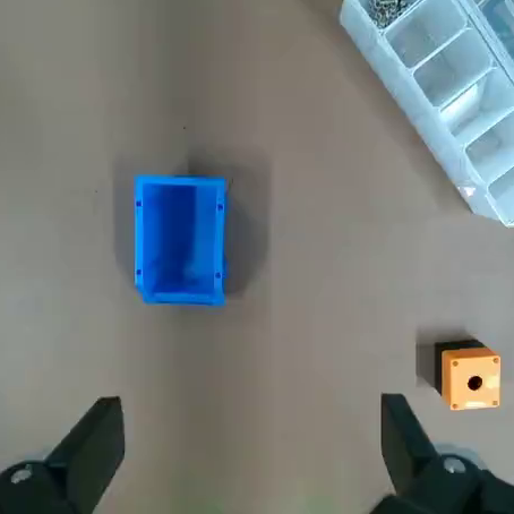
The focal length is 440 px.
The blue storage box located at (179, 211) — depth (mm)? about 627 millimetres
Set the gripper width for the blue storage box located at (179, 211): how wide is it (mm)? about 112 millimetres
